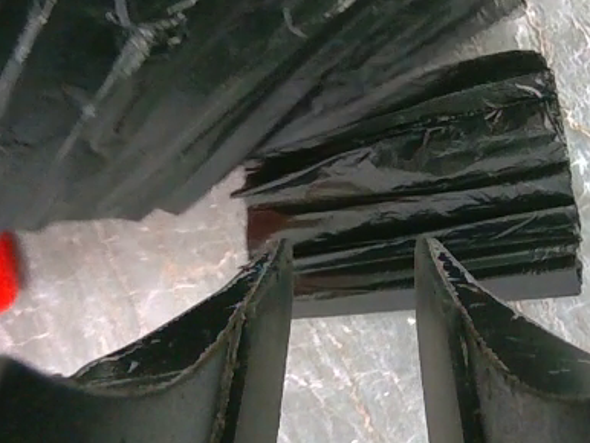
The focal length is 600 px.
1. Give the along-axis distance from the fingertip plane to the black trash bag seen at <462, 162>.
0.046 m
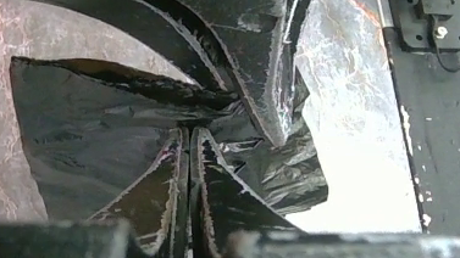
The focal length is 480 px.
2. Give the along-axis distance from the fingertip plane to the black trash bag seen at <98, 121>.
0.008 m
